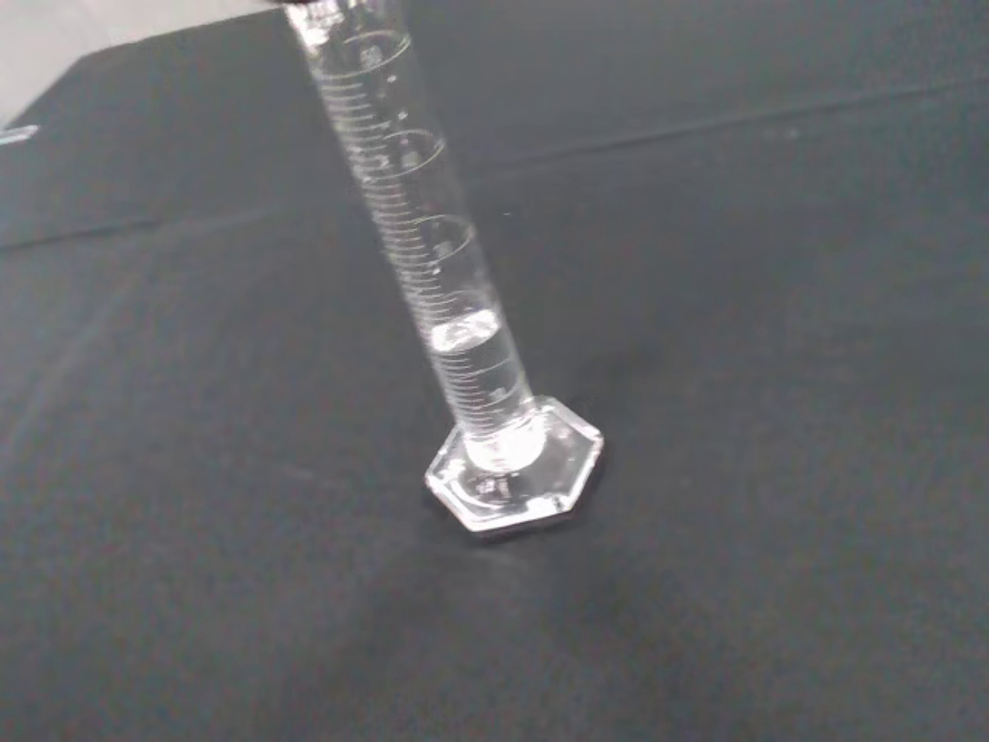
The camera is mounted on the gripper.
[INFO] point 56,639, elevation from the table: 0.0 centimetres
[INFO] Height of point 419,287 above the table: 8.8 centimetres
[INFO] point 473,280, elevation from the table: 8.4 centimetres
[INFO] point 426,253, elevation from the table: 10.0 centimetres
